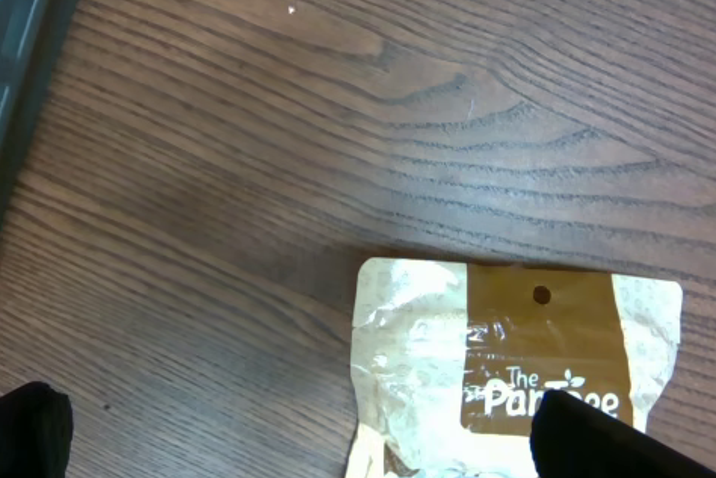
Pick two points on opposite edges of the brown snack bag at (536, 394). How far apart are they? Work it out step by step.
Physical span ≈ 12.5 cm
Edge pixels: (353, 382), (653, 403)
Span in pixels = √((653 − 353)² + (403 − 382)²) = 301 px
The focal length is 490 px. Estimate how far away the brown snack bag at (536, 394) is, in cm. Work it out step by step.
Depth = focal length × physical span / span in pixels = 490 × 12.5 / 301 = 20.3 cm
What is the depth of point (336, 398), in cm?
24.2
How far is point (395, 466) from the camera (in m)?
0.23
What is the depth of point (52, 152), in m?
0.24
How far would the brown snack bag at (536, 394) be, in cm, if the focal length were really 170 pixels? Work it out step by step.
Depth = focal length × physical span / span in pixels = 170 × 12.5 / 301 = 7.1 cm
